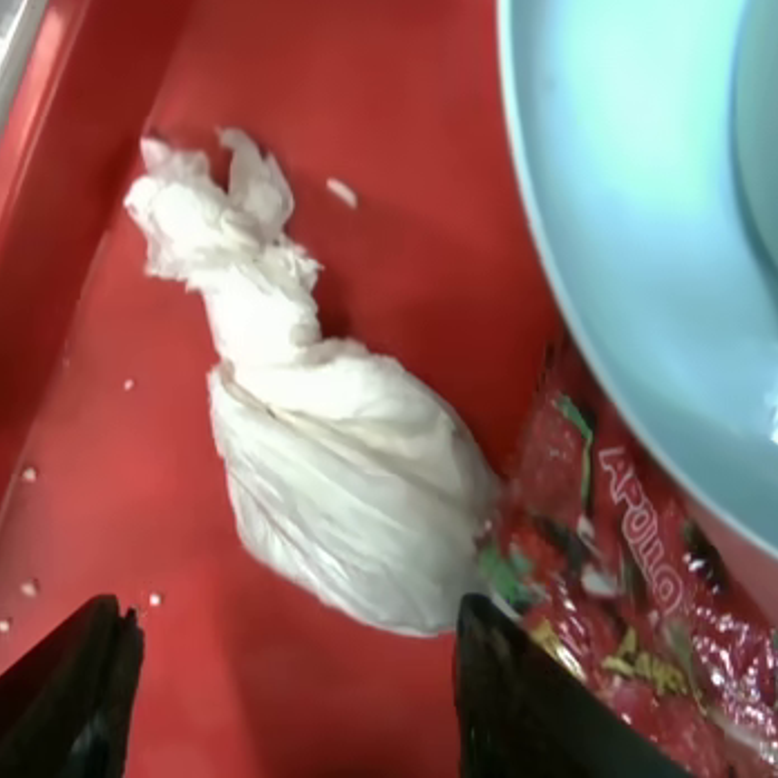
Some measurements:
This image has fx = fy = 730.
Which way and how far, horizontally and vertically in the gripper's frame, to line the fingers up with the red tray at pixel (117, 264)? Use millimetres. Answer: left 28 millimeters; up 37 millimeters
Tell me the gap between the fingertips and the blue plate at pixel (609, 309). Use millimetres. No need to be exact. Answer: 67 millimeters
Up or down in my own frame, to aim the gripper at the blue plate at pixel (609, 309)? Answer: up
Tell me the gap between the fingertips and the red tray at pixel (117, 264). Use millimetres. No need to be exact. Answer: 63 millimeters
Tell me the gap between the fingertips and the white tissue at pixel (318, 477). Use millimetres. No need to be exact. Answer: 23 millimeters
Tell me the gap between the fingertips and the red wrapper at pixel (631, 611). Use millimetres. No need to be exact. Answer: 58 millimeters
